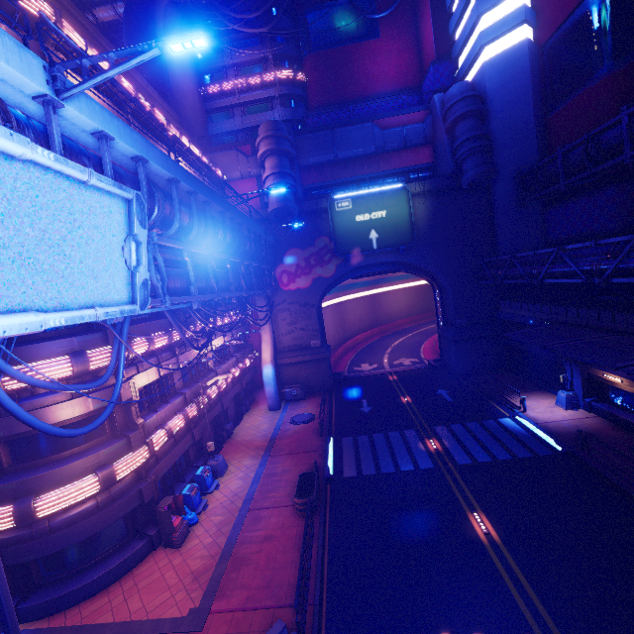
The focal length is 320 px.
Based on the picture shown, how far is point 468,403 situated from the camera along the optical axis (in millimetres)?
24547

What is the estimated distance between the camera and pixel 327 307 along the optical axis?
44688 millimetres

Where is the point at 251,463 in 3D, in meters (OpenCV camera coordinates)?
(-4.24, 9.41, 20.42)

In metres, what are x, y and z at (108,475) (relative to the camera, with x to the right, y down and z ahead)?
(-8.18, 6.24, 12.44)

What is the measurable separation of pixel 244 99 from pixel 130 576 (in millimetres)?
45622

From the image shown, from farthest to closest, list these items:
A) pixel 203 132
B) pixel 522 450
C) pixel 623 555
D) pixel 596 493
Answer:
pixel 203 132, pixel 522 450, pixel 596 493, pixel 623 555

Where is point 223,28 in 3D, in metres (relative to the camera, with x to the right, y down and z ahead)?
(-10.53, -32.48, 35.66)

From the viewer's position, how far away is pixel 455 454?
18.2 m

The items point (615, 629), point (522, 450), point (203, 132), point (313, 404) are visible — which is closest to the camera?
point (615, 629)

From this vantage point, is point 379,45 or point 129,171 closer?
point 129,171

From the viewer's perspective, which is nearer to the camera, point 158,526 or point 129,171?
point 129,171

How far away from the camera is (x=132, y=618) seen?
11195 millimetres

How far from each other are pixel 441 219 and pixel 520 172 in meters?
6.95

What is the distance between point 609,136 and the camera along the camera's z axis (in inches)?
720

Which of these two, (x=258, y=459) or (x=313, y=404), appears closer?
(x=258, y=459)

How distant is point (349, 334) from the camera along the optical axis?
5259 centimetres

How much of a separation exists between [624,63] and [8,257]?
103 ft

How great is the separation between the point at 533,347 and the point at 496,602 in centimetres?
2027

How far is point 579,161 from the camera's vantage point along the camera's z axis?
20.9 m

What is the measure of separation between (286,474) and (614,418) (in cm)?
1927

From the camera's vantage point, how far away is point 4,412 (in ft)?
36.7

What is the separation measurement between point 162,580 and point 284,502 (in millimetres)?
5773

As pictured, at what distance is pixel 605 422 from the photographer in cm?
1870
